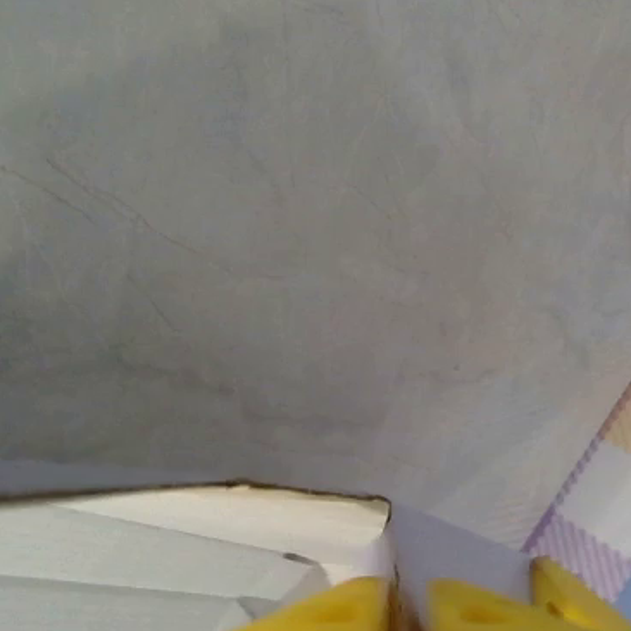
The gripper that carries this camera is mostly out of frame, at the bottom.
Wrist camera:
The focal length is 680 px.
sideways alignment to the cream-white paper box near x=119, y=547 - 10.1 centimeters to the left
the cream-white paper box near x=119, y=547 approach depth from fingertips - 11.8 centimeters
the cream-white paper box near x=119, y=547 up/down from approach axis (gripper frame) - 9.3 centimeters down
